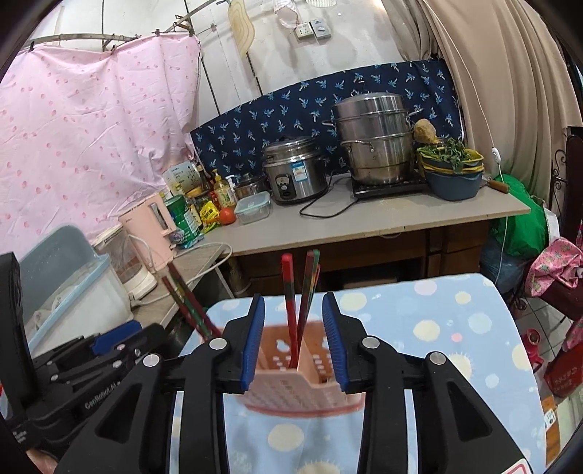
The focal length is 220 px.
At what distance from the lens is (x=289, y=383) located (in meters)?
0.20

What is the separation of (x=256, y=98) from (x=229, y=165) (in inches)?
16.69

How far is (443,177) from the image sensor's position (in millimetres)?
562

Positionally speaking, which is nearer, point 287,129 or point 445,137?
point 445,137

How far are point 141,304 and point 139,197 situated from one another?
1.747ft

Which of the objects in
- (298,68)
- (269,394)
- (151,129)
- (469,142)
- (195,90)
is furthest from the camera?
(195,90)

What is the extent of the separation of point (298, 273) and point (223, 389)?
805 mm

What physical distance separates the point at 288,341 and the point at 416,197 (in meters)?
0.68

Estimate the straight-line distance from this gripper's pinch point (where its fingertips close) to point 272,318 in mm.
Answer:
359

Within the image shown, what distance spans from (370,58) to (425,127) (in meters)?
0.55

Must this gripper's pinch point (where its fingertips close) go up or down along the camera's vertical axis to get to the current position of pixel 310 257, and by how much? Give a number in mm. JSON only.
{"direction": "up", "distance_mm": 25}

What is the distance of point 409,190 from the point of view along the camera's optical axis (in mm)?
712

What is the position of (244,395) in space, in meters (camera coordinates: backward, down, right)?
(-0.255, 0.207, -0.067)

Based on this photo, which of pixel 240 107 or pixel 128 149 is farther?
pixel 240 107

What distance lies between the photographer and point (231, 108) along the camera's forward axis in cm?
110.6

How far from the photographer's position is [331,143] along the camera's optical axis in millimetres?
1043

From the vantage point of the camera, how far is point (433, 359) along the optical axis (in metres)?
0.06

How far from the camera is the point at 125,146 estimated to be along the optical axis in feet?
2.33

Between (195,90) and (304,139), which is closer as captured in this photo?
(304,139)

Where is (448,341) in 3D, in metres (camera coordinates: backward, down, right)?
(-0.275, 0.156, 0.250)

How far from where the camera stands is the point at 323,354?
26.3 centimetres

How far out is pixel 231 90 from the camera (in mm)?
1048

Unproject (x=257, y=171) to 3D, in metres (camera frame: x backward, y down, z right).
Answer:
(-1.235, -0.417, -0.206)

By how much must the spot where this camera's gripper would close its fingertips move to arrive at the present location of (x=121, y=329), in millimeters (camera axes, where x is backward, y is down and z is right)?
(-23, 41, -159)

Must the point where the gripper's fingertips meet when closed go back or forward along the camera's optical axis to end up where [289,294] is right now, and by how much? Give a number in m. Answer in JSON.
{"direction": "forward", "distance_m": 0.052}

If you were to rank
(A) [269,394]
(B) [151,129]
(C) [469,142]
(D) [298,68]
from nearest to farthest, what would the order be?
(A) [269,394], (C) [469,142], (B) [151,129], (D) [298,68]

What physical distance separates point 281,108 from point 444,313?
1079 millimetres
